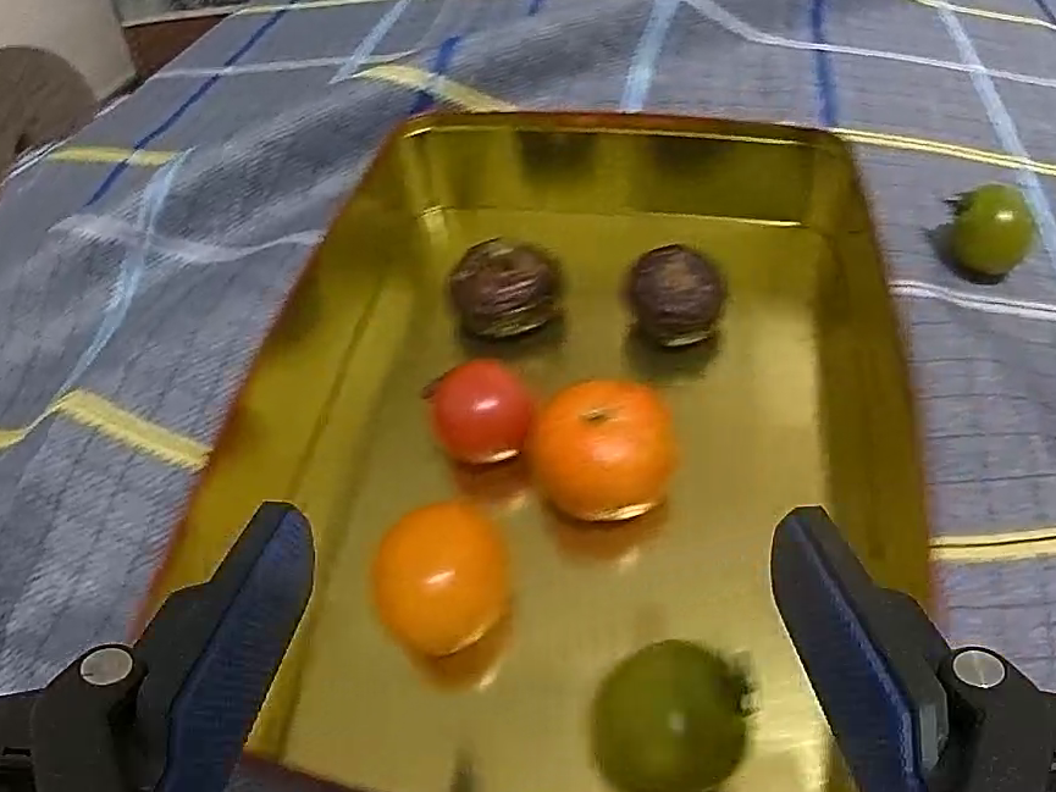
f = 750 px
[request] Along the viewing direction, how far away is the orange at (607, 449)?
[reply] 19 centimetres.
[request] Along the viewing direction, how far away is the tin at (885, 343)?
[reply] 20 centimetres.
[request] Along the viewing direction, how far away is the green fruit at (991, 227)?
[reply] 25 centimetres.
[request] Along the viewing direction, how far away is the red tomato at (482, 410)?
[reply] 21 centimetres.
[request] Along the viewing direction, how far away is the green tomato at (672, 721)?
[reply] 14 centimetres.
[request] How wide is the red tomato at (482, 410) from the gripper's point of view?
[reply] 3 centimetres.
